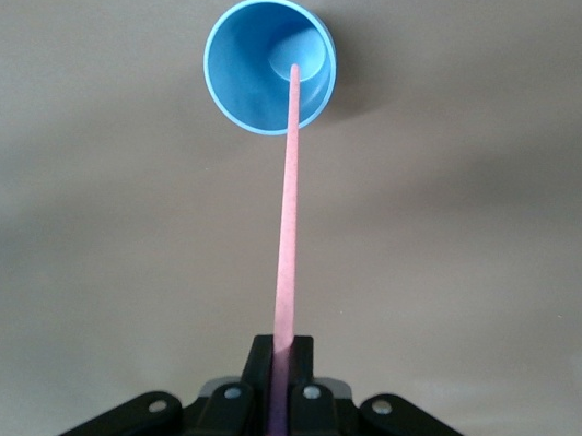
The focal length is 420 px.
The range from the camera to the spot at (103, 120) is 0.395 meters.
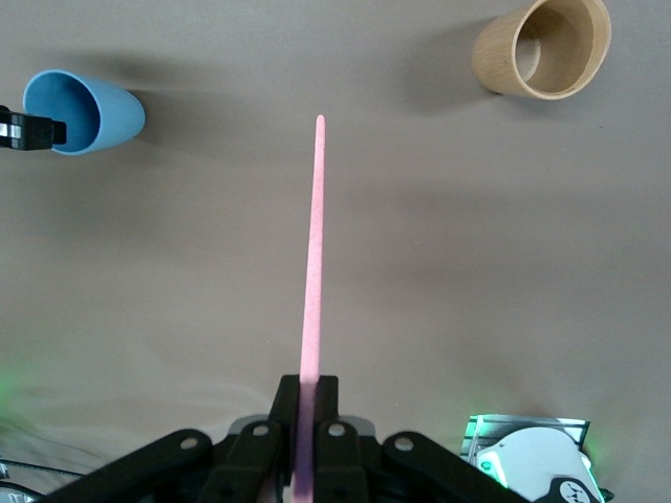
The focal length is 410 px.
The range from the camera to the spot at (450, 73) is 0.461 meters.
